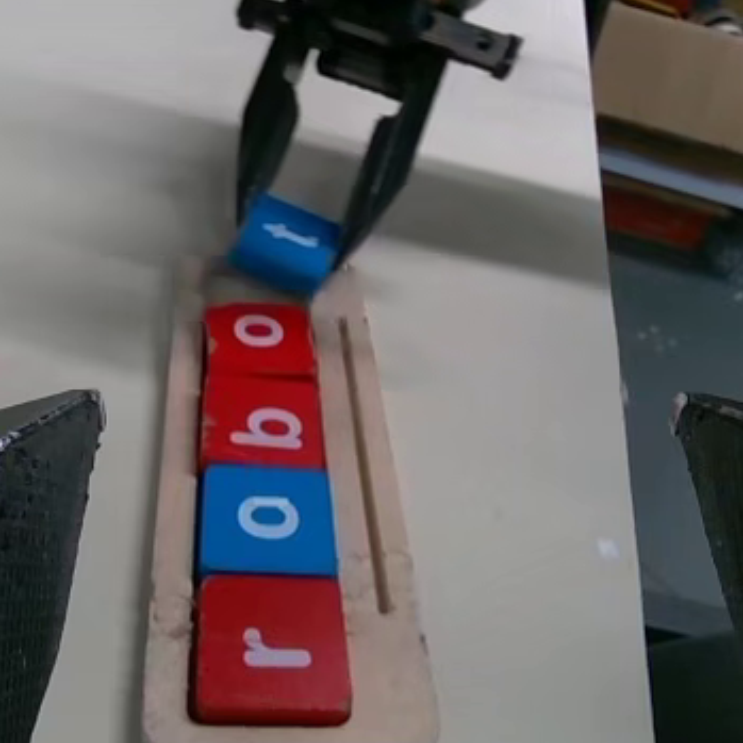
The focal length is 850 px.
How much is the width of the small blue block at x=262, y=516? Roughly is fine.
~32mm.
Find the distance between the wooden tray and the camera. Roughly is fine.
~178mm.
